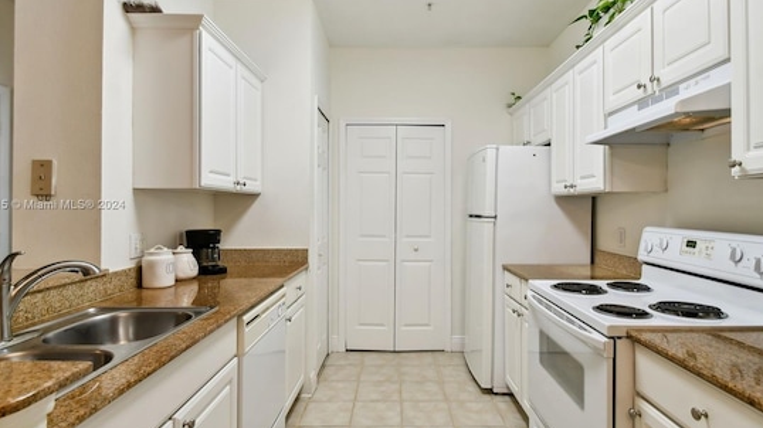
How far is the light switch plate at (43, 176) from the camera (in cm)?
164.0
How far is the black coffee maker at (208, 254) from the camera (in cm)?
233.4
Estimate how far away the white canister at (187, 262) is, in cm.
212.1
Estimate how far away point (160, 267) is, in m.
1.892
